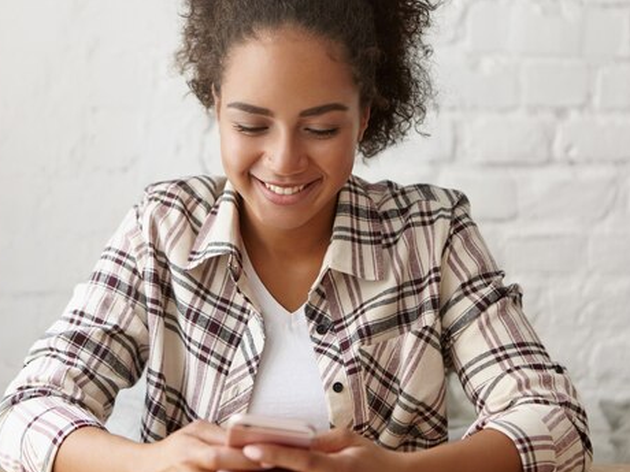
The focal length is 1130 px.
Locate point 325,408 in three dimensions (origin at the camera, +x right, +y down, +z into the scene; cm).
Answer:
(1, 22, 145)

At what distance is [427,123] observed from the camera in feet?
6.67

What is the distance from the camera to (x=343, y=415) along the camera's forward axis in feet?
4.75

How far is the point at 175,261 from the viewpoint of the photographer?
149 cm

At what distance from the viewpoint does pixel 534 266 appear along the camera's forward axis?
2071 mm

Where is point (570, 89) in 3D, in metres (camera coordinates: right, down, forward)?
(0.46, -0.27, 2.07)

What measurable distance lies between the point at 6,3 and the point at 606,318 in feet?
4.04

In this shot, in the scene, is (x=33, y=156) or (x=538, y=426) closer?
(x=538, y=426)

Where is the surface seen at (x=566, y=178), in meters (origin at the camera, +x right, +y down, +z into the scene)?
(0.46, -0.10, 2.07)

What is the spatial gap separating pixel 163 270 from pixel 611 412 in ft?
3.23

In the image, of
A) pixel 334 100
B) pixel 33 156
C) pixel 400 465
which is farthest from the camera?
pixel 33 156

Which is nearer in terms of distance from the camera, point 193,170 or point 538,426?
point 538,426

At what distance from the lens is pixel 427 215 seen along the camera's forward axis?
1.56 metres

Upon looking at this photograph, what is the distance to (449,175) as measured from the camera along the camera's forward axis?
205cm

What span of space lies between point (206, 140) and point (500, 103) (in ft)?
1.76

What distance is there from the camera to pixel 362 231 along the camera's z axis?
1.54 metres

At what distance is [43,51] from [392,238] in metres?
0.83

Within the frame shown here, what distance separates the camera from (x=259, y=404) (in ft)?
4.75

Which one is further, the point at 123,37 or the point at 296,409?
the point at 123,37

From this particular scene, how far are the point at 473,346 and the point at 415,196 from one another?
25 centimetres

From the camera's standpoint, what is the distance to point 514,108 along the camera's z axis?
2057 mm

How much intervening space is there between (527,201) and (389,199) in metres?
0.54

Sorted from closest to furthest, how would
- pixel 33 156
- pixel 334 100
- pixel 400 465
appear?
pixel 400 465 → pixel 334 100 → pixel 33 156
